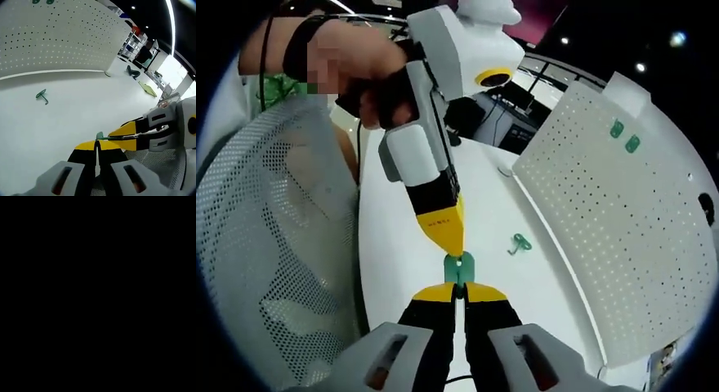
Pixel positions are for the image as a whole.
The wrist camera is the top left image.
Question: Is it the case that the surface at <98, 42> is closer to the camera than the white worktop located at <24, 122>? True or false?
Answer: False

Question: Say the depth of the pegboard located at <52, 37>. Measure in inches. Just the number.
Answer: 8.9

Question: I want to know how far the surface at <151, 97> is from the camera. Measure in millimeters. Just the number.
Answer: 719

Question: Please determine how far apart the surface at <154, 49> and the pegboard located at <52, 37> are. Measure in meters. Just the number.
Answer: 2.251

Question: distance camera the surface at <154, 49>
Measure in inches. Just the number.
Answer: 60.4

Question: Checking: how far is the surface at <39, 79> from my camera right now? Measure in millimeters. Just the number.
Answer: 282

